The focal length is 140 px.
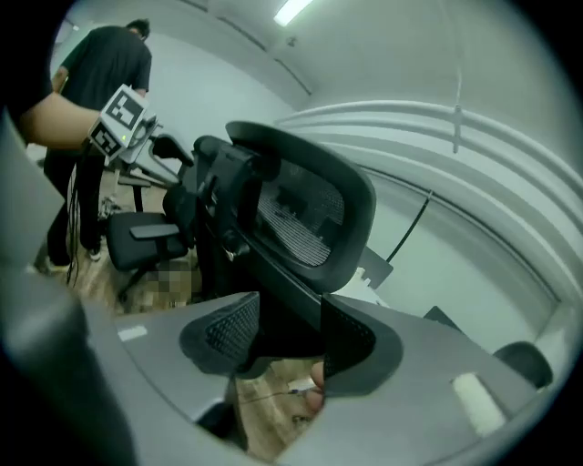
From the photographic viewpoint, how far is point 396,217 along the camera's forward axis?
1.14 metres

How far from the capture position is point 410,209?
1.06 metres

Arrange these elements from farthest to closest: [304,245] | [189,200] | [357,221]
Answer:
[189,200], [304,245], [357,221]

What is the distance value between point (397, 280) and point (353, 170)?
1350mm

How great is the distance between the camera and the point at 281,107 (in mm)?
2073

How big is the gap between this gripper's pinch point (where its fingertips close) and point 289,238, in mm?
101

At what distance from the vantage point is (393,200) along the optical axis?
3.923ft

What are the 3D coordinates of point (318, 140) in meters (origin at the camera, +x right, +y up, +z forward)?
(0.411, 1.428, 1.944)

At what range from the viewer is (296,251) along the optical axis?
0.20m

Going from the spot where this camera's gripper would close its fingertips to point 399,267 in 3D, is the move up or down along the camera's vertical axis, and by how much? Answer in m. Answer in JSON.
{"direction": "down", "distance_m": 0.279}

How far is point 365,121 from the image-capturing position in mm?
999

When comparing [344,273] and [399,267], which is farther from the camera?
[399,267]

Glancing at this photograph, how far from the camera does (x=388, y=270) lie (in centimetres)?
87.1

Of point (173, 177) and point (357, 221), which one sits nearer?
point (357, 221)

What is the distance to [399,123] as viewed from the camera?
0.76 meters

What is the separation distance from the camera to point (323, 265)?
7.19 inches

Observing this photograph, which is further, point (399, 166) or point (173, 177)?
point (399, 166)

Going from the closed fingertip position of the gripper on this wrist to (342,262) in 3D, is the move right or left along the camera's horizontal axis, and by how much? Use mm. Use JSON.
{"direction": "right", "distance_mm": 72}

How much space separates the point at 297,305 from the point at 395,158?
1542 millimetres

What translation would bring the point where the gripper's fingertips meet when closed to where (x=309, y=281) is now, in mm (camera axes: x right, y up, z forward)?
(30, -17, 74)

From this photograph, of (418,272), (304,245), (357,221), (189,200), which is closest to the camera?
(357,221)

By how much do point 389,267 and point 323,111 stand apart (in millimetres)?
1655

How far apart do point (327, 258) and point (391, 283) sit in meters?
1.29

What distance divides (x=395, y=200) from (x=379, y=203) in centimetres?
17.1

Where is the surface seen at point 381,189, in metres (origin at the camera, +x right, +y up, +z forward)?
(0.957, 0.438, 1.305)

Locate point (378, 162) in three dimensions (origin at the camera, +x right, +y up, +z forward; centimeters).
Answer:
(93.3, 73.8, 126.5)

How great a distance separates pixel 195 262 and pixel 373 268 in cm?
157.0
